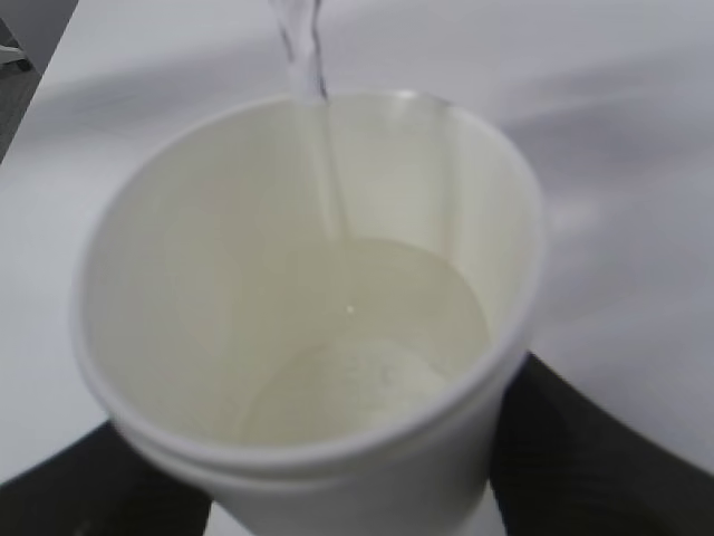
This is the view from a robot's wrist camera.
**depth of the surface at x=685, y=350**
approx. 20 cm

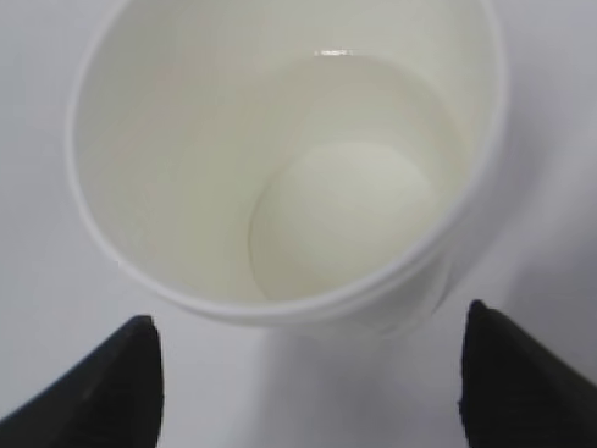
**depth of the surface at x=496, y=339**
approx. 11 cm

